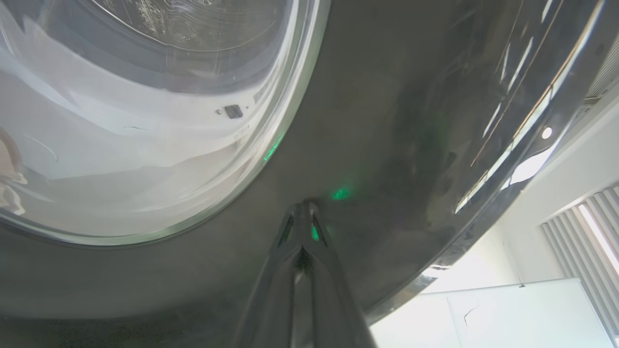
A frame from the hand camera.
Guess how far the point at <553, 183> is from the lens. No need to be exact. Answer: About 1.99 m
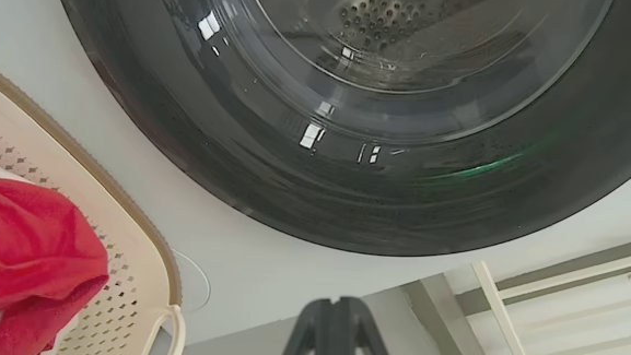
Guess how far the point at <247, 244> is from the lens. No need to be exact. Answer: About 0.58 m
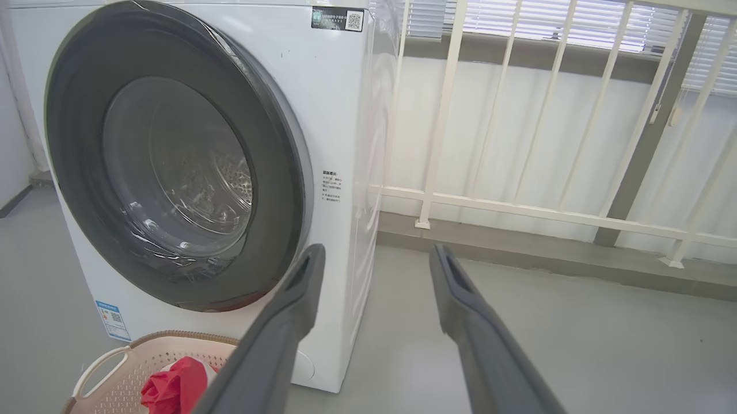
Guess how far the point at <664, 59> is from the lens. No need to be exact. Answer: About 1.01 m
